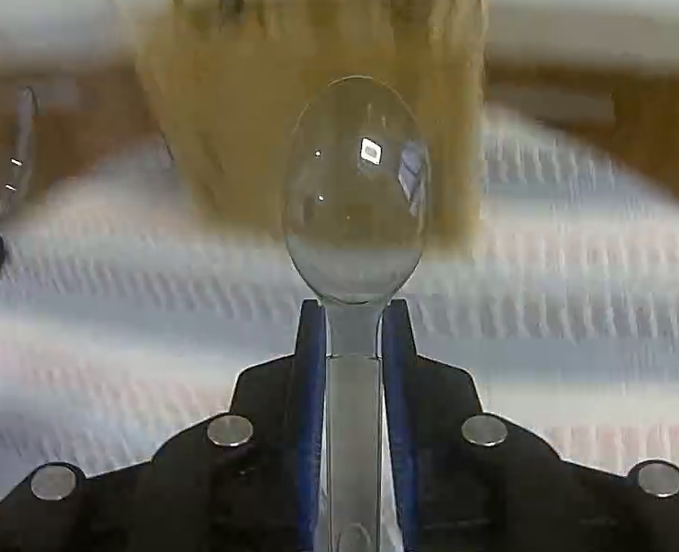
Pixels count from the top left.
Between pixel 391,79 and pixel 236,257, the one that lies farther from the camera is pixel 236,257.
As for pixel 469,258 and pixel 83,14, the farther away is pixel 83,14.
Pixel 193,361 sits 12.5 inches from the camera.
When pixel 36,273 and pixel 465,508 are compared by camera distance, the farther is pixel 36,273.
The distance from pixel 391,79 to pixel 193,361 is 7.5 inches.
